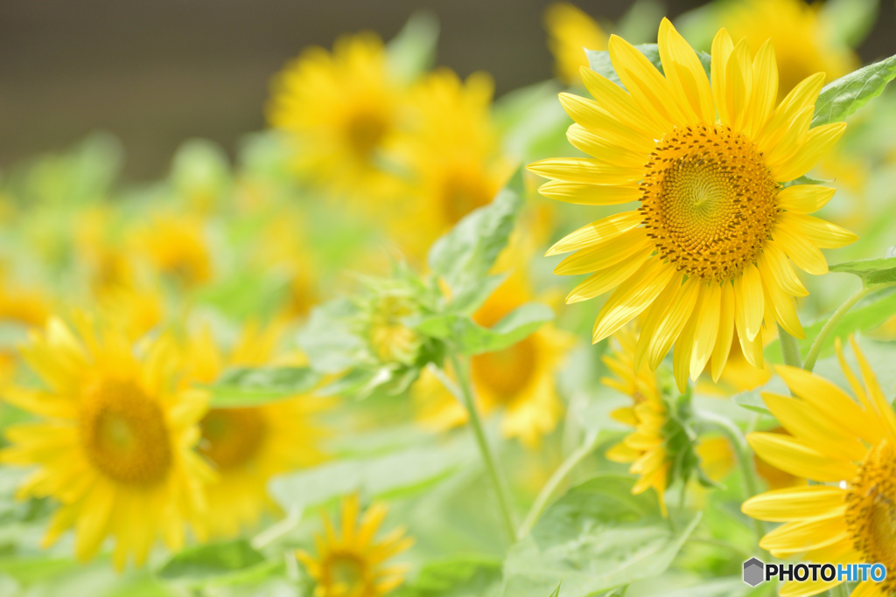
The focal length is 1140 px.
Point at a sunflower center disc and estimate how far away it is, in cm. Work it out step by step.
Pixel: (709, 201)
Edges: (696, 126), (721, 281)
Size in the image = √((721 - 696)² + (281 - 126)²) = 157 px
Physical size ≈ 6.3 cm
Distance from the camera = focal length · physical size / size in the image = 1140 · 6.3 / 157 = 45.7 cm
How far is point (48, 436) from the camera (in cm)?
66.2
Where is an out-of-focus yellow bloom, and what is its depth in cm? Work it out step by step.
Pixel: (251, 433)
Edges: (248, 326), (251, 526)
Size in the image = √((251 - 248)² + (526 - 326)²) = 200 px
Physical size ≈ 13.4 cm
Distance from the camera = focal length · physical size / size in the image = 1140 · 13.4 / 200 = 76.4 cm
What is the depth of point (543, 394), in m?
0.737
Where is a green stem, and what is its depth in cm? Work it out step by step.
Pixel: (485, 447)
Edges: (452, 353), (515, 536)
Size in the image = √((515 - 452)² + (536 - 353)²) = 194 px
Physical size ≈ 9.6 cm
Distance from the camera = focal length · physical size / size in the image = 1140 · 9.6 / 194 = 56.4 cm
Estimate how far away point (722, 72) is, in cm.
43.3
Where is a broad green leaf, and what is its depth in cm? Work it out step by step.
Pixel: (375, 474)
Edges: (271, 495), (476, 454)
Size in the image = √((476 - 271)² + (495 - 454)²) = 209 px
Physical size ≈ 12.3 cm
Distance from the camera = focal length · physical size / size in the image = 1140 · 12.3 / 209 = 67.1 cm
